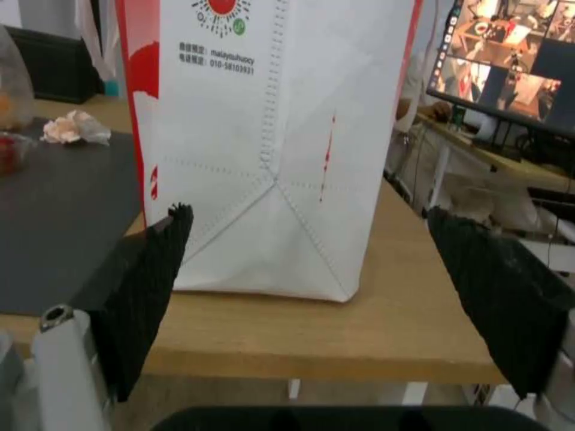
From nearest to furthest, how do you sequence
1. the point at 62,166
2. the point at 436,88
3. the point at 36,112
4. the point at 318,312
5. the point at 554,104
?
1. the point at 318,312
2. the point at 62,166
3. the point at 36,112
4. the point at 554,104
5. the point at 436,88

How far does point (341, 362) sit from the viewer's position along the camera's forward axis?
0.254 metres

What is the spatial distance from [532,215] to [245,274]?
6.733 ft

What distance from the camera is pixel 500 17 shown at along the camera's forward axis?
42.81 inches

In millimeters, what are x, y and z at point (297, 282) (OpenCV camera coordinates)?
(8, 47, 277)

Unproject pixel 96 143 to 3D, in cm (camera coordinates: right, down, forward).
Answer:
(-34.0, -9.7, 51.1)

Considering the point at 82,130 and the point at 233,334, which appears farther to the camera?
the point at 82,130

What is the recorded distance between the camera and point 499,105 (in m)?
1.119

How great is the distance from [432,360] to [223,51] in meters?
0.269

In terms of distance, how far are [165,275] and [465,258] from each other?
0.104 m

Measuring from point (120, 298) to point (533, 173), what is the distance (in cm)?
133.9

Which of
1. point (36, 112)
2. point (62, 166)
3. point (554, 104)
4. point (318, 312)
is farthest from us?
point (554, 104)

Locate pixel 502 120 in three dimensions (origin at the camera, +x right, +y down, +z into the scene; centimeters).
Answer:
(83.0, -28.0, 112.6)

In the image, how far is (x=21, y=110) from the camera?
492 millimetres

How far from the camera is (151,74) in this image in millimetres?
233

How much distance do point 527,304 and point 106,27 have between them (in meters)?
0.404

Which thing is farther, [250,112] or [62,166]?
[62,166]

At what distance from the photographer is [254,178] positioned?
0.247 meters

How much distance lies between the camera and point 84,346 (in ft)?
0.217

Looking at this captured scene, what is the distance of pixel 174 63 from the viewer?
0.746 ft

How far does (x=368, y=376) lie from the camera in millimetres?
260

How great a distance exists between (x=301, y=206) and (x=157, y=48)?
0.489ft

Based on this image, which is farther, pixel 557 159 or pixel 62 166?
pixel 557 159
